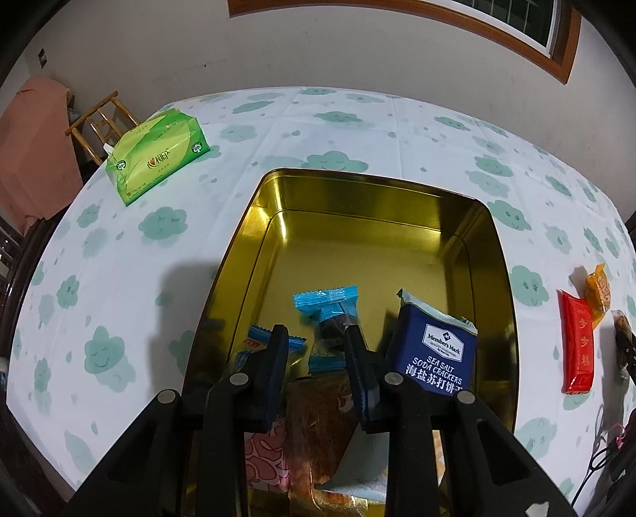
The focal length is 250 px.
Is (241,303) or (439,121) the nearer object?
(241,303)

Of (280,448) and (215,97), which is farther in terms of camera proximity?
(215,97)

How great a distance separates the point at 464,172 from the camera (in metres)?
0.247

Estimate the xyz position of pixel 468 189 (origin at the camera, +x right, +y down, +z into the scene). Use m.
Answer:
(0.174, -0.093, 0.232)

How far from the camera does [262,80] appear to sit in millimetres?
869

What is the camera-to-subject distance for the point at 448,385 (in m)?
0.106

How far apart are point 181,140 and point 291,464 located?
0.331 m

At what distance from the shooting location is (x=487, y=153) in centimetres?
27.5

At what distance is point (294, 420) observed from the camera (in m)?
0.112

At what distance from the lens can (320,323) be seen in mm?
141

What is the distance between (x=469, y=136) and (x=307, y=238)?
1.106 ft

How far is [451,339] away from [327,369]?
7.4cm

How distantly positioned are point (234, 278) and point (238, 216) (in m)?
0.090

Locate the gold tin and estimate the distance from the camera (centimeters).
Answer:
(499, 255), 13.3 centimeters

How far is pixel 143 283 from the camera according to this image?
18.4 centimetres

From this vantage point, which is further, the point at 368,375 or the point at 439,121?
the point at 439,121

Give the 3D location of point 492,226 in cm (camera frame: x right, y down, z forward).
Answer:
(12.8, -3.2, 14.3)

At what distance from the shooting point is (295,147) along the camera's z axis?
267 mm

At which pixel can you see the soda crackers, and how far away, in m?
(435, 350), 0.117 m
